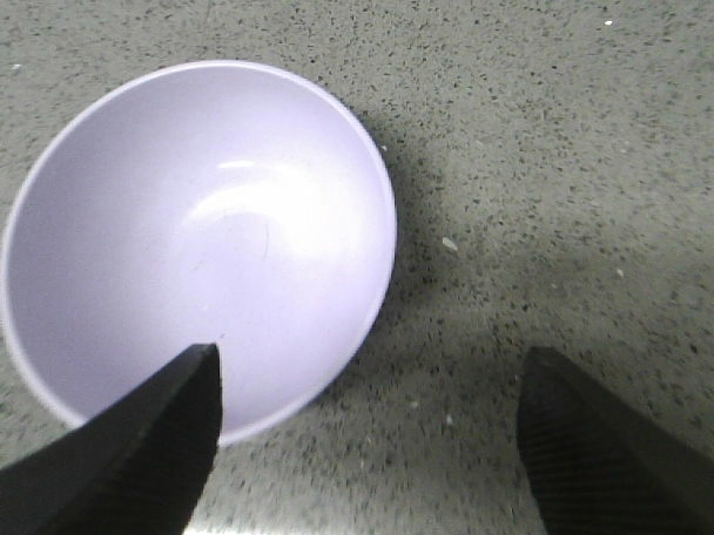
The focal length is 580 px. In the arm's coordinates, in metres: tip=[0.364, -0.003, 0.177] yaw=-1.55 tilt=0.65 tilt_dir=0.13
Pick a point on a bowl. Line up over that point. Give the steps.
Bowl: pixel (201, 231)
Spot straight below the gripper: (392, 396)
Gap right in the picture ≈ -0.080 m
Gap up in the picture ≈ 0.067 m
Picture right, in the arm's axes = (cos(yaw), sin(yaw)) = (cos(-1.55), sin(-1.55)) = (0.021, -1.000)
Picture up, in the arm's axes = (-sin(yaw), cos(yaw)) = (1.000, 0.021)
Move = gap right · picture right + gap up · picture up = -0.080 · (0.021, -1.000) + 0.067 · (1.000, 0.021) = (0.065, 0.081) m
Target = tip + move = (0.364, -0.003) + (0.065, 0.081) = (0.429, 0.078) m
Distance to move = √(0.065² + 0.081²) = 0.104 m
Lined up to begin with (within 0.02 m)? 0.104 ≥ 0.02, so no
